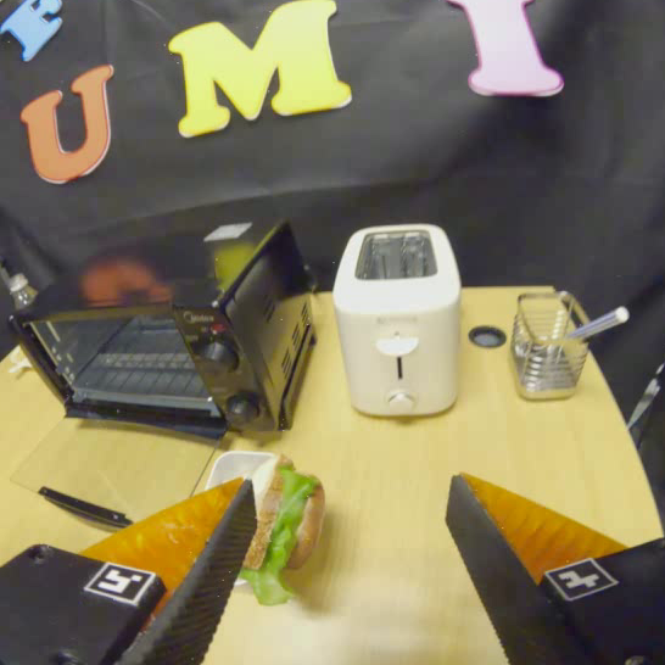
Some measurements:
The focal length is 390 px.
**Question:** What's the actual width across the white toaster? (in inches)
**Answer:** 5

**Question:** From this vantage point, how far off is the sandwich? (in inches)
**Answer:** 9

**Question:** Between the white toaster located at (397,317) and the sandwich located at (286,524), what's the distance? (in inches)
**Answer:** 9

